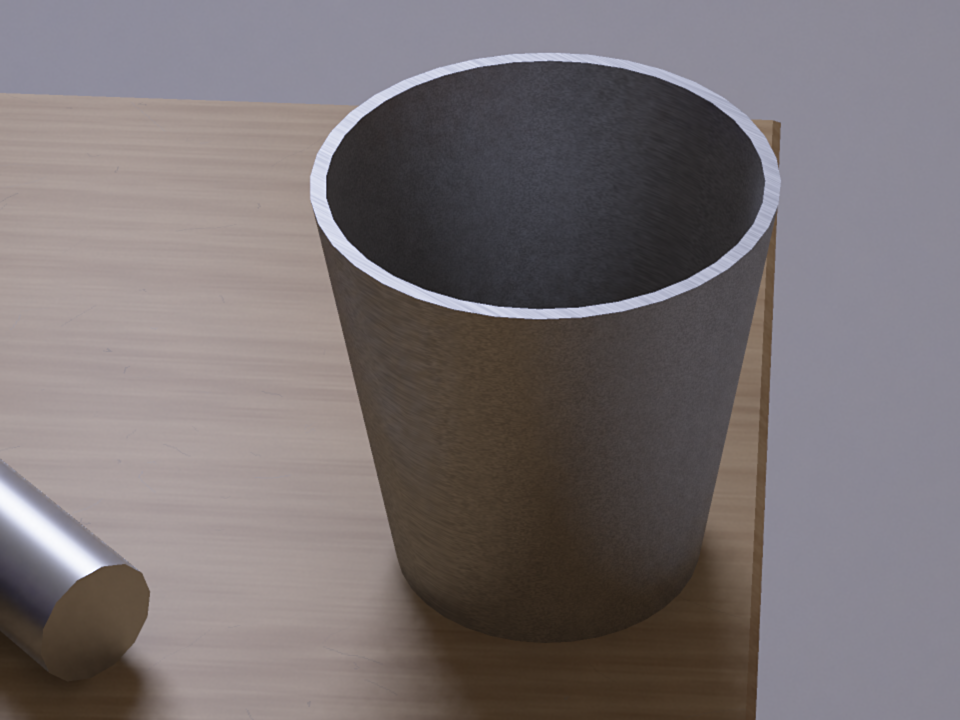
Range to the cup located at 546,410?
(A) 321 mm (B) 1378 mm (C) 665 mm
C
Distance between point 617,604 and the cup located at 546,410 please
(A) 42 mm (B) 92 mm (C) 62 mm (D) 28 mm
C
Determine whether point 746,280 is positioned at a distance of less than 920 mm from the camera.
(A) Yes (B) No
A
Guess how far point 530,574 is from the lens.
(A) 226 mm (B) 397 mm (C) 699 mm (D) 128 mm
C
